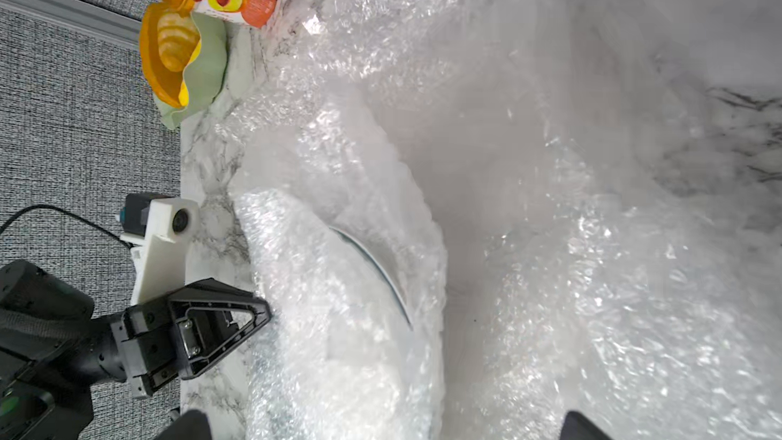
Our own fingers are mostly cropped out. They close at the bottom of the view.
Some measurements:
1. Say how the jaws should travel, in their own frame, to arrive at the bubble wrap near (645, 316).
Right by 12.7 cm / down by 2.5 cm / forward by 7.9 cm
